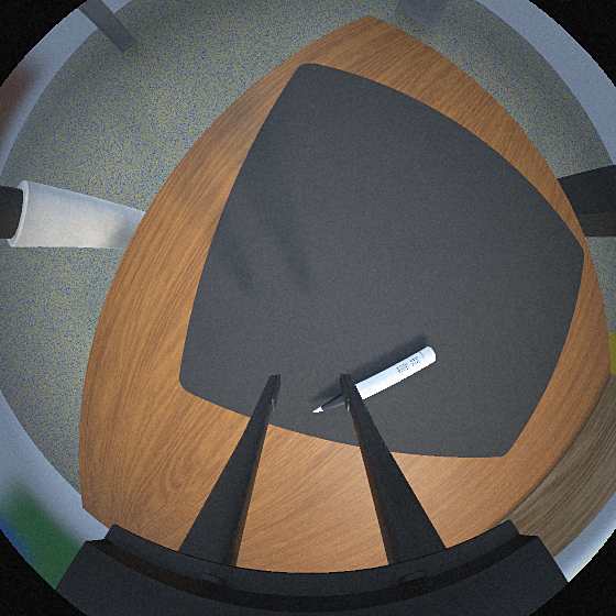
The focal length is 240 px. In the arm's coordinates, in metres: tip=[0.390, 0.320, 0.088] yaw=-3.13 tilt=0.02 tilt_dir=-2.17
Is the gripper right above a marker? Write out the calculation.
Marker: pixel (386, 377)
Spot straight below the gripper: (309, 352)
Error right in the image ≈ 0.053 m
Error up in the image ≈ -0.018 m
Image right, in the arm's axes = (cos(yaw), sin(yaw)) = (cos(-3.13), sin(-3.13)) = (-1.000, -0.012)
Image up, in the arm's axes = (-sin(yaw), cos(yaw)) = (0.012, -1.000)
Move = error right * image right + error up * image up = 0.053 * (-1.000, -0.012) + (-0.018) * (0.012, -1.000) = (-0.053, 0.017) m
Goal = tip + move = (0.390, 0.320) + (-0.053, 0.017) = (0.337, 0.337) m
Distance to move = sqrt((-0.053)^2 + 0.017^2) = 0.056 m
Lined up (within 0.02 m)? 0.056 >= 0.02, so no
